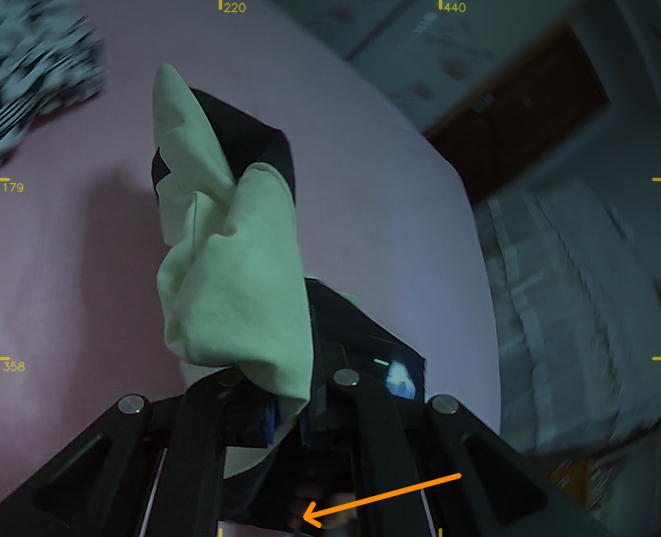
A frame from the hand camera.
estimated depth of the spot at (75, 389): 0.229 m
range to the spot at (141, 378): 0.285 m
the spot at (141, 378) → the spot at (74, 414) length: 0.090 m
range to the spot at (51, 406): 0.205 m
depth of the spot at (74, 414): 0.216 m
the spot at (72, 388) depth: 0.227 m
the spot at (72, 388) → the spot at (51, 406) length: 0.033 m
